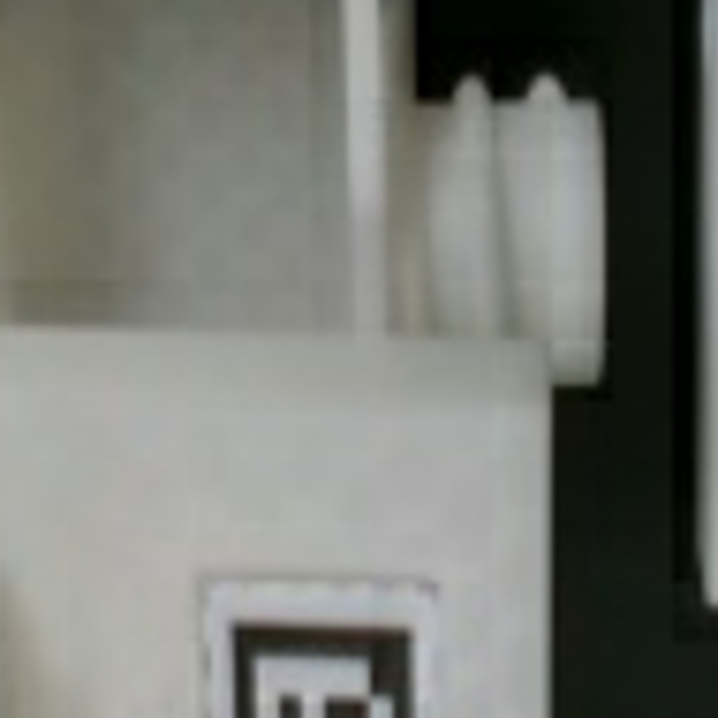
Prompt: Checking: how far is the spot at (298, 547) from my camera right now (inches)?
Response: 5.1 inches

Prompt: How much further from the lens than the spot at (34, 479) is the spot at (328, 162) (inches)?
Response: 1.8 inches

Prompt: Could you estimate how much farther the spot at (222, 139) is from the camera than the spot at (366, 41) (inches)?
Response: 1.9 inches

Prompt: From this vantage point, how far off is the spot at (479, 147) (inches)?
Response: 5.5 inches

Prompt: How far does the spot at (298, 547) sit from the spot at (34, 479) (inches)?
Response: 1.1 inches

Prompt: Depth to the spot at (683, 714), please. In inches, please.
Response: 7.4 inches

